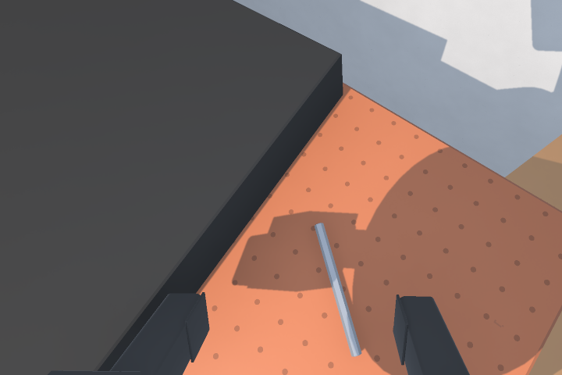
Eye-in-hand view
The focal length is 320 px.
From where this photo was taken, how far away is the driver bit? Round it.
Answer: 14 cm
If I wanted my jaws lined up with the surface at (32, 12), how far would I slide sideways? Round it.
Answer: left: 14 cm
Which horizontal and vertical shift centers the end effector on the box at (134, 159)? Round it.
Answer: left: 7 cm and up: 5 cm
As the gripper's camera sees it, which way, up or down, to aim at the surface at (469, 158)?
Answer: up
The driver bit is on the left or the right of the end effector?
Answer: right
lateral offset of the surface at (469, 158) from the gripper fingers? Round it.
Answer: right: 8 cm
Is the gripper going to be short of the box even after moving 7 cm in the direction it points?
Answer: no
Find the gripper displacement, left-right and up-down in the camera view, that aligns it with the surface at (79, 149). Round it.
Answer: left: 10 cm and up: 5 cm
